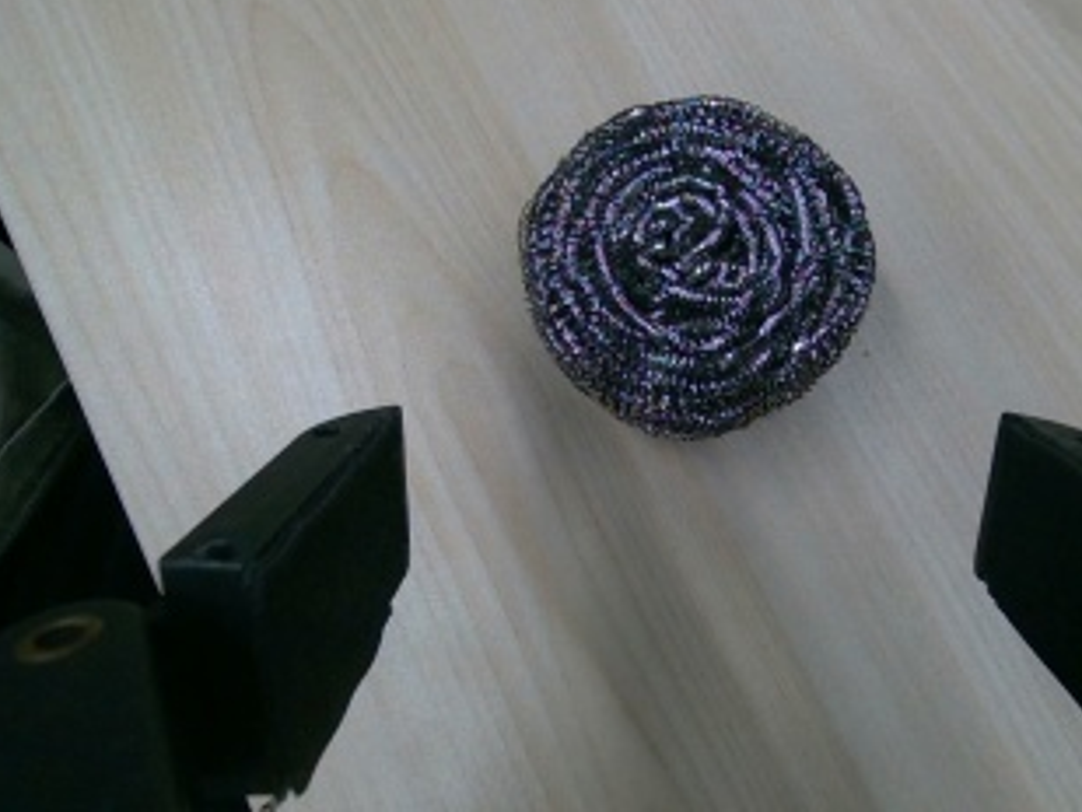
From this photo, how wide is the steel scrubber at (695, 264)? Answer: 58 mm
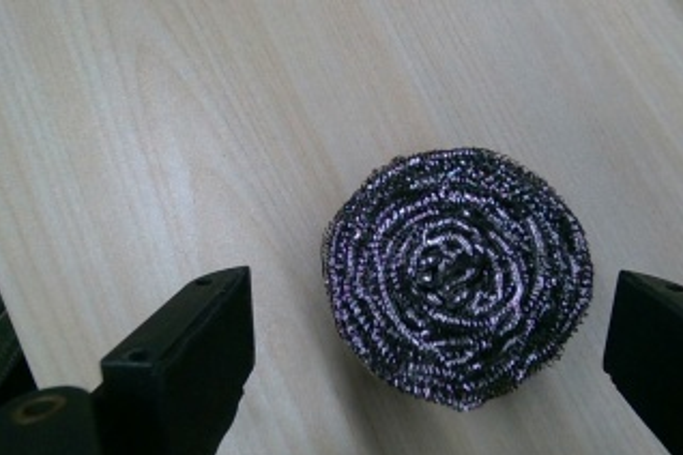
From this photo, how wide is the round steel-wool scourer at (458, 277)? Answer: 56 mm
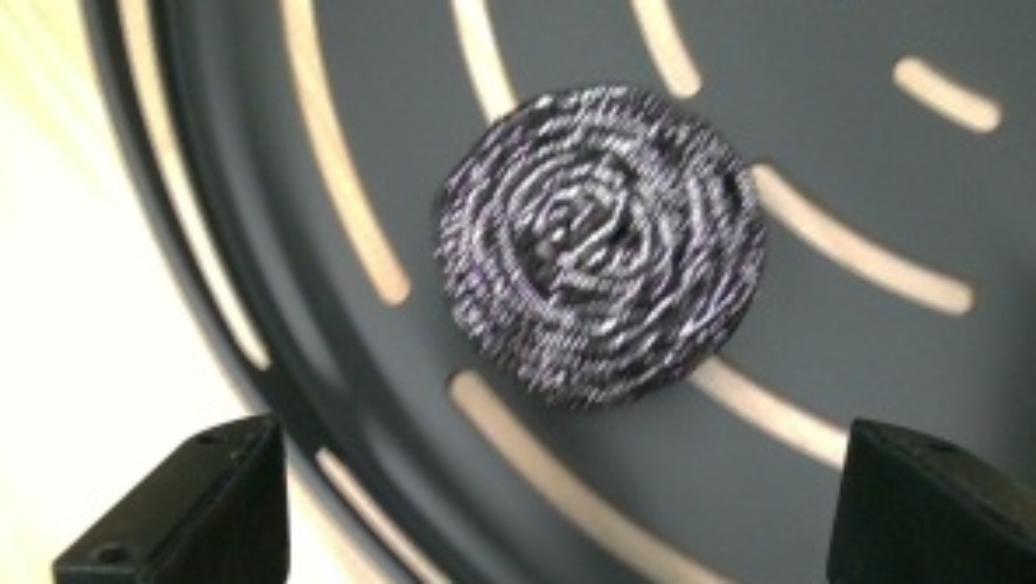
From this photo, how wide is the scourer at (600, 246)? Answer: 58 mm
